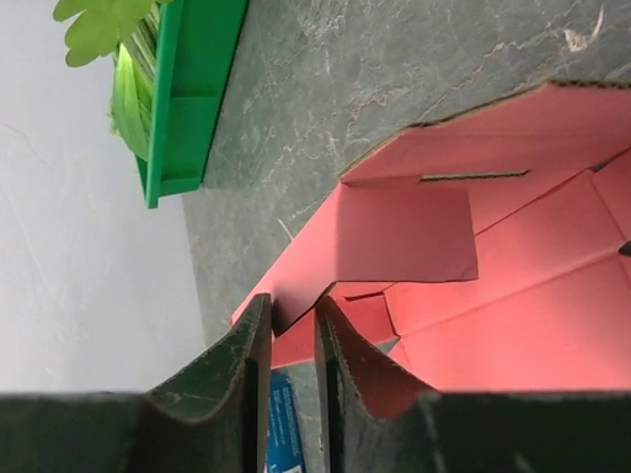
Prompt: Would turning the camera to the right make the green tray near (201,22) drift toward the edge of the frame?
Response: Yes.

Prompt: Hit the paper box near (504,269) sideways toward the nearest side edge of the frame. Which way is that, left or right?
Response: Right.

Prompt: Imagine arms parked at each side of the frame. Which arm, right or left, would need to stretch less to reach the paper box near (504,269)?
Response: Right.

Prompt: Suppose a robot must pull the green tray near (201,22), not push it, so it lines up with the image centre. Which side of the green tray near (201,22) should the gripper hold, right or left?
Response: Right.

